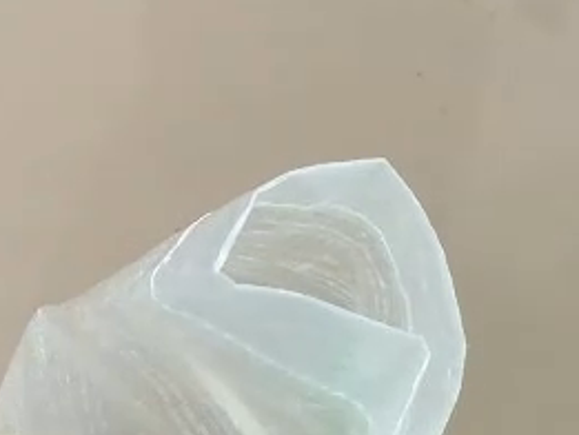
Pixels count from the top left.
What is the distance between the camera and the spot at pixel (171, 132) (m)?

~0.409m

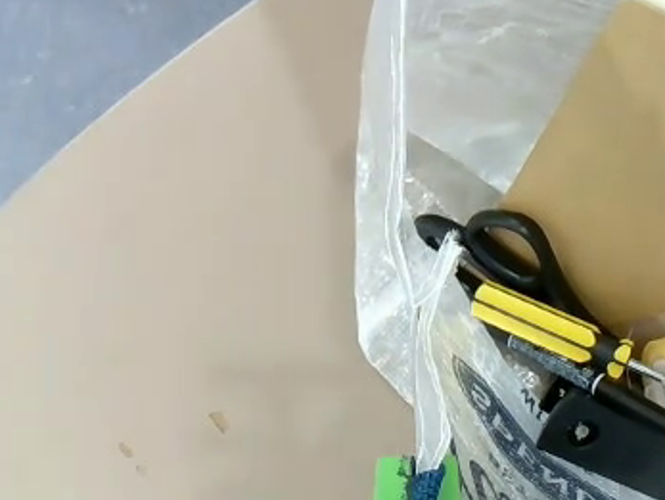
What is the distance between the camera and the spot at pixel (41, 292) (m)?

~0.397m

